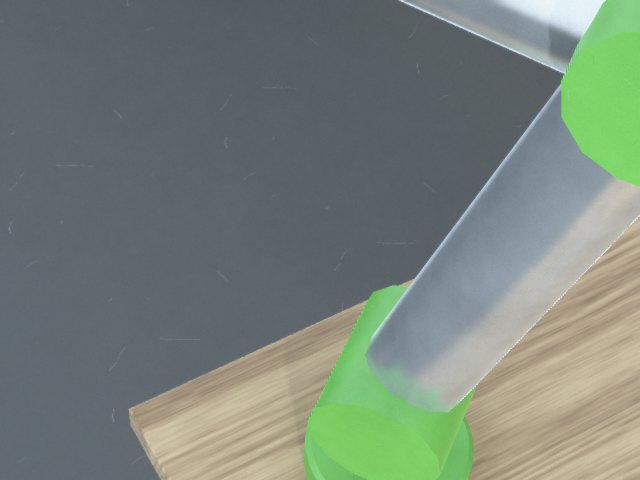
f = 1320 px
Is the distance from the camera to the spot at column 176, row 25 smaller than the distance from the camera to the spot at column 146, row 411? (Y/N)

N.

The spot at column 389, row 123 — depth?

Looks like 2.34 meters.

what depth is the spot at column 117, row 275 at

2.11 meters or so.

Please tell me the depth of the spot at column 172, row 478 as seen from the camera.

About 1.00 meters.

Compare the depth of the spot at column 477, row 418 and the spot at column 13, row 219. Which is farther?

Farther: the spot at column 13, row 219

